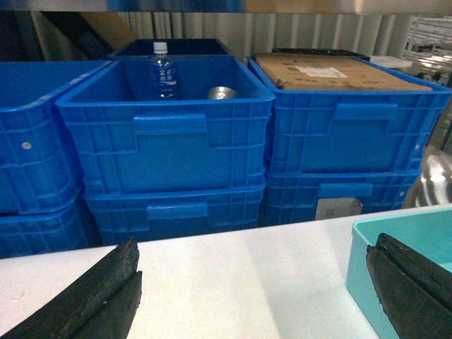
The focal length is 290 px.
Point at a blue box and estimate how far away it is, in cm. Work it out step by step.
Position in the image: (140, 145)
Opposite edges: (69, 129), (267, 120)
Apparent size = sqrt((267 - 69)^2 + (129 - 120)^2) = 198 px
True size ≈ 29.4 cm
Depth = focal length * true size / apparent size = 290 * 29.4 / 198 = 43.1 cm
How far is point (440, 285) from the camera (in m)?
0.07
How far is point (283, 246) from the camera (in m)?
0.45
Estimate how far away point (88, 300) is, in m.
0.07
